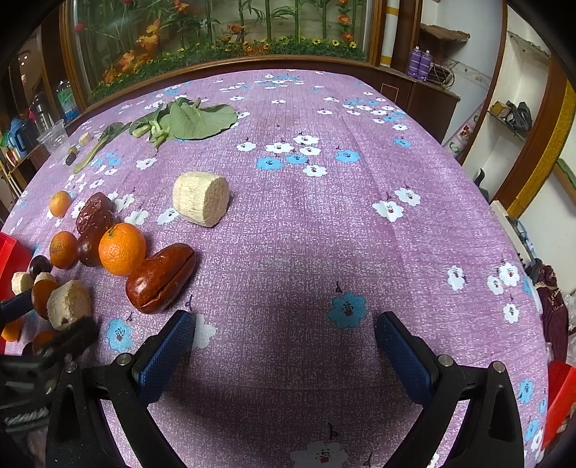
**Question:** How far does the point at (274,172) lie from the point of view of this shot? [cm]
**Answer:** I'd estimate 18.2 centimeters.

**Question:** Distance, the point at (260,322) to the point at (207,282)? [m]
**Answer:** Estimated: 0.041 meters.

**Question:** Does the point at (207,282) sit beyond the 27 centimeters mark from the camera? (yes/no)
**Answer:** No

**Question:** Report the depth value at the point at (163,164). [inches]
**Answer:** Its depth is about 7.8 inches.

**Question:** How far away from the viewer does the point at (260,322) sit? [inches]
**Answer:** Maybe 4.5 inches.

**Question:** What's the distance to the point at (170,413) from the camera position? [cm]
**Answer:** 8.1 centimeters from the camera.

